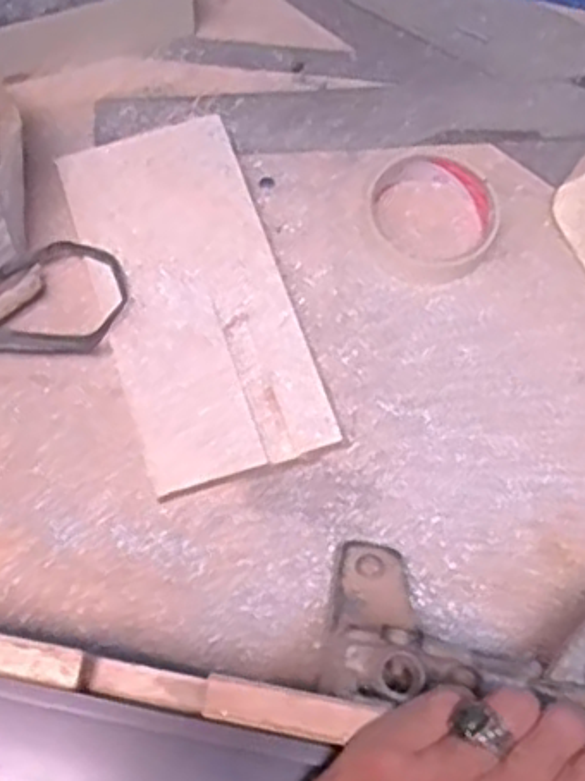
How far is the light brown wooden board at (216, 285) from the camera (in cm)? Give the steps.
Endpoints: (141, 133), (248, 471)
Actual span ≈ 22.9 cm
Apparent span = √((248 - 141)² + (471 - 133)²) = 355 px
Focal length ≈ 970 px
Distance from the camera = focal length · actual span / apparent span = 970 · 22.9 / 355 = 62.6 cm
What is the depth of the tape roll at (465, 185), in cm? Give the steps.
Endpoints: (364, 217), (500, 217)
Actual span ≈ 8.9 cm
Apparent span = 500 - 364 = 136 px
Distance from the camera = focal length · actual span / apparent span = 970 · 8.9 / 136 = 63.5 cm
